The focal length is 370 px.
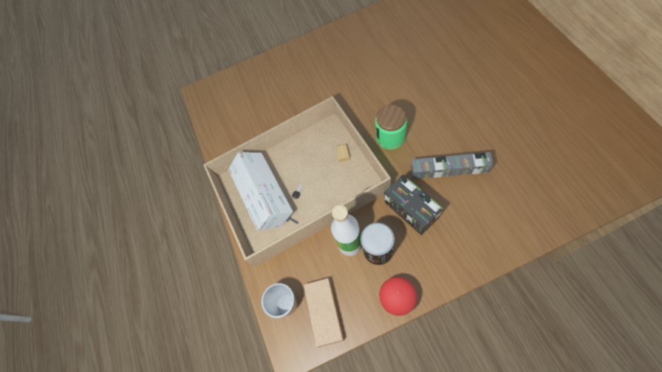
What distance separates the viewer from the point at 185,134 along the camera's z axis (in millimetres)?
2278

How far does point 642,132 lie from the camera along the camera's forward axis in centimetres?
94.2

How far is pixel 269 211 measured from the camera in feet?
2.902

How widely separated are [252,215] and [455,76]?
0.710 m

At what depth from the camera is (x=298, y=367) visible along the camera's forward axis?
0.827 meters

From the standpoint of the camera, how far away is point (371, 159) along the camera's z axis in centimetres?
97.1

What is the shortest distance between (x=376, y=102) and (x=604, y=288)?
137.5 centimetres

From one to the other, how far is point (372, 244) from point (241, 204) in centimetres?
39.9

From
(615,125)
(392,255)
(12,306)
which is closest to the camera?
(392,255)

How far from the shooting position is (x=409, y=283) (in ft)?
2.667

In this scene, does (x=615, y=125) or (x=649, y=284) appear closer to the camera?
(x=615, y=125)

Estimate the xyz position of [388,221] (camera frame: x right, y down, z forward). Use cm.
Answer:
(14.5, 8.9, 93.8)

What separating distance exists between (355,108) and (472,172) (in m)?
0.379

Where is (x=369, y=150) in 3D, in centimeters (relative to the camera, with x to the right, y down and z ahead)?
(9.9, -9.0, 94.3)

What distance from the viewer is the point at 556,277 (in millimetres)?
1662

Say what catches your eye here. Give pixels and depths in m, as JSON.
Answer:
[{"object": "cup", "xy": [278, 301], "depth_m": 0.889}, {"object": "block", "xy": [342, 153], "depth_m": 1.012}, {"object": "can", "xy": [377, 243], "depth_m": 0.806}, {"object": "bottle", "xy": [346, 231], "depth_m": 0.768}]

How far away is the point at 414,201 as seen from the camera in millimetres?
872

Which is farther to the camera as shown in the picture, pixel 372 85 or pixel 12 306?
pixel 12 306
